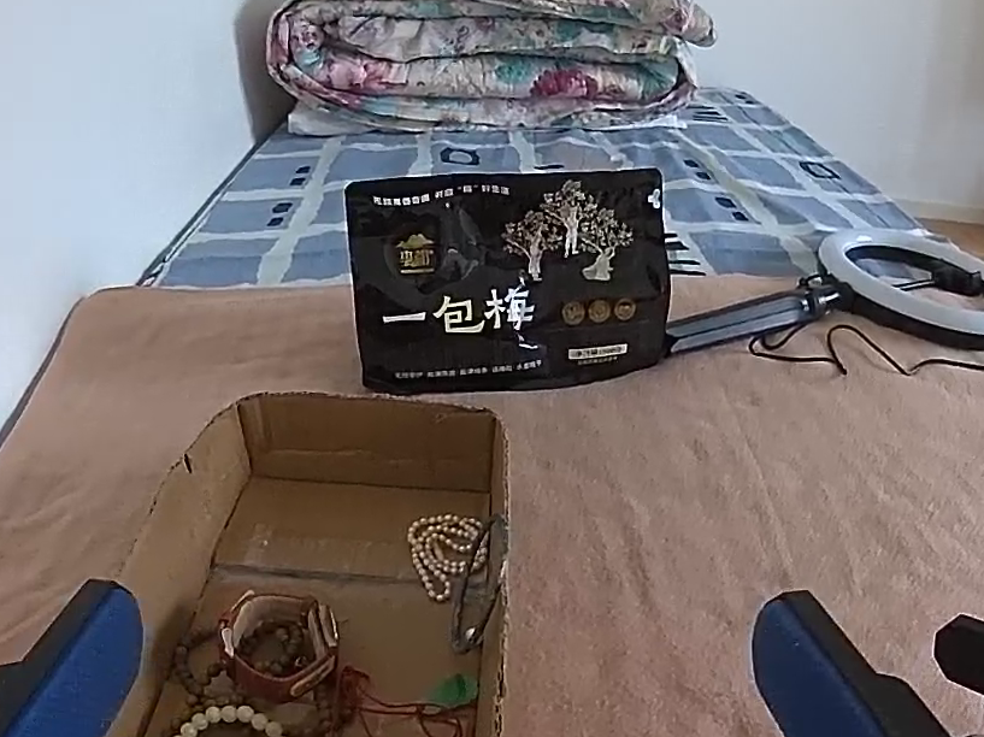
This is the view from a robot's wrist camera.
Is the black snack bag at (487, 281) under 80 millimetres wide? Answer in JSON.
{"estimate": false}
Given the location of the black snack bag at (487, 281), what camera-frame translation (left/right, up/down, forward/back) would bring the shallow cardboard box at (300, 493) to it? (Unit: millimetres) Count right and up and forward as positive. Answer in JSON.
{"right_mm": 120, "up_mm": 140, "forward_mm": 80}
